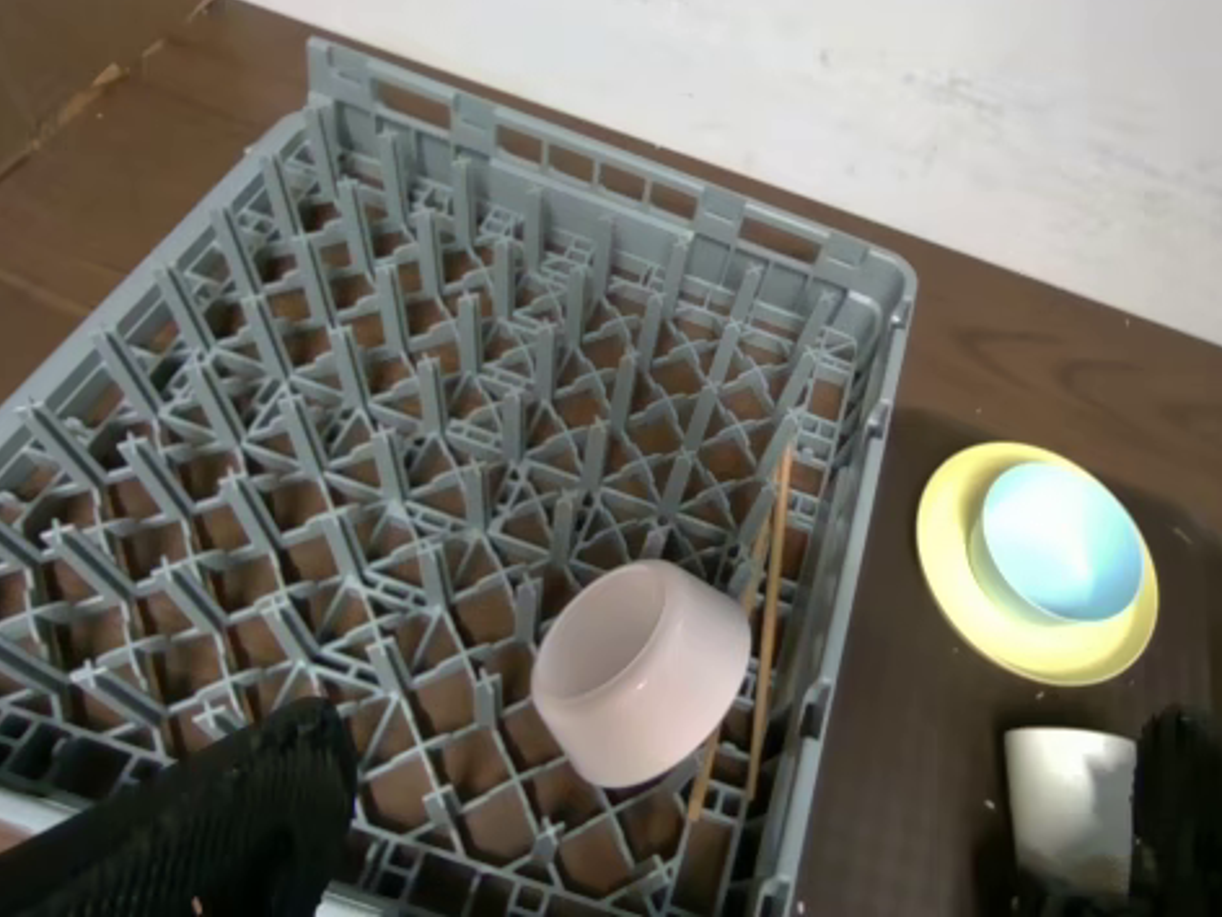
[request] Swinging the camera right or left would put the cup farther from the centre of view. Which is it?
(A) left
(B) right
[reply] A
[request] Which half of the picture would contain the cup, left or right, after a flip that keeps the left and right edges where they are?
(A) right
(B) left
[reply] A
